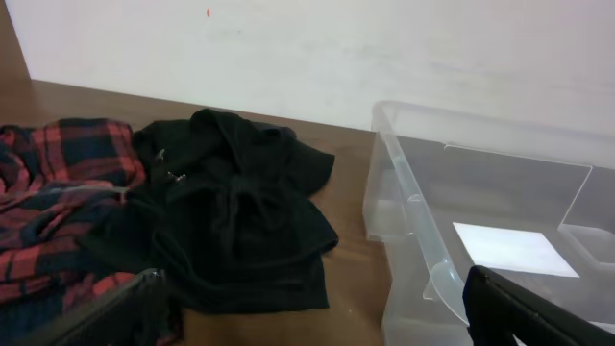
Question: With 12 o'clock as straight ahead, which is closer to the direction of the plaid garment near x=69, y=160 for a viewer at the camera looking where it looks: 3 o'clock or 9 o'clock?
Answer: 9 o'clock

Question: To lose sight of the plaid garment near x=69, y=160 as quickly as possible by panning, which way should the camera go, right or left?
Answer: right

